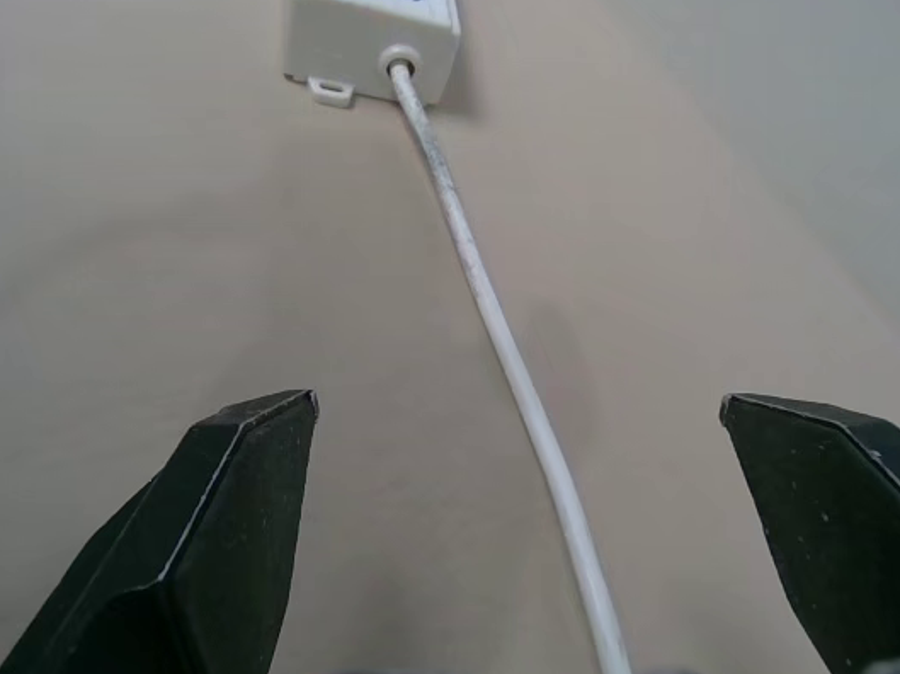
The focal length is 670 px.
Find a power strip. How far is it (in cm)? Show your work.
Location: (370, 0)
Endpoints: (288, 21), (458, 21)
Apparent span = 458 - 288 = 170 px
Actual span: about 5.9 cm
Distance = focal length * actual span / apparent span = 670 * 5.9 / 170 = 23.3 cm
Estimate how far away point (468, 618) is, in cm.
15.4
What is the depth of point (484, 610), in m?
0.157
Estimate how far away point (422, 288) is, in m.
0.213
